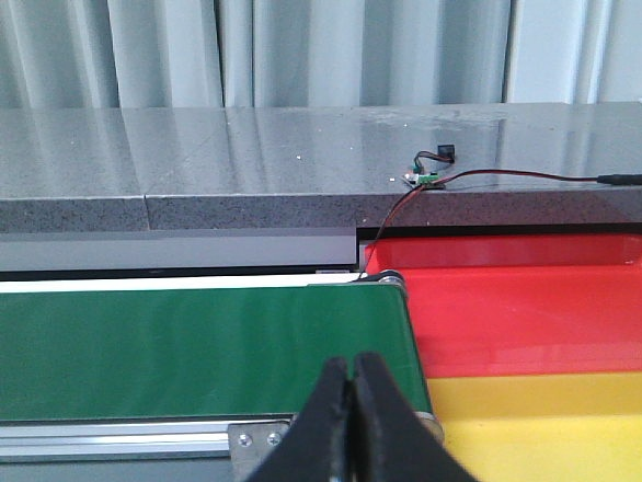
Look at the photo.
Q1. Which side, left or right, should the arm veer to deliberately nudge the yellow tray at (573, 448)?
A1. right

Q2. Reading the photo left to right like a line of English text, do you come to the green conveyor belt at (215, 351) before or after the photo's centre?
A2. before

